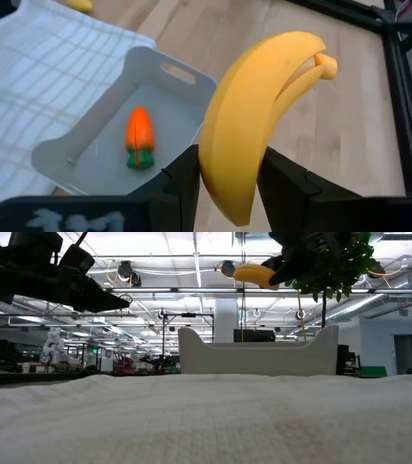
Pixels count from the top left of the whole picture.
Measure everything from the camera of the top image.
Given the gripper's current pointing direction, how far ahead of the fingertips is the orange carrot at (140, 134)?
Around 14.8cm.
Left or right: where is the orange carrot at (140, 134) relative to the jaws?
Left.
